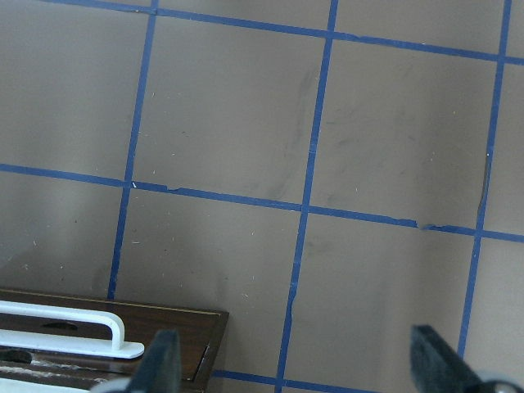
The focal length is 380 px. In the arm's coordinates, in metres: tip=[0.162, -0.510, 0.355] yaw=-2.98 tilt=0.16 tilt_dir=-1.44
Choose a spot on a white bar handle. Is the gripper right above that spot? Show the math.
White bar handle: pixel (115, 348)
Spot straight below the gripper: (274, 256)
Error right in the image ≈ -0.151 m
Error up in the image ≈ -0.067 m
Image right, in the arm's axes = (cos(yaw), sin(yaw)) = (cos(-2.98), sin(-2.98)) = (-0.987, -0.161)
Image up, in the arm's axes = (-sin(yaw), cos(yaw)) = (0.161, -0.987)
Move = error right × image right + error up × image up = -0.151 × (-0.987, -0.161) + (-0.067) × (0.161, -0.987) = (0.138, 0.090) m
New position = tip + move = (0.162, -0.510) + (0.138, 0.090) = (0.300, -0.420) m
Distance to move = √(0.138² + 0.090²) = 0.165 m
Lined up (within 0.02 m)? 0.165 ≥ 0.02, so no
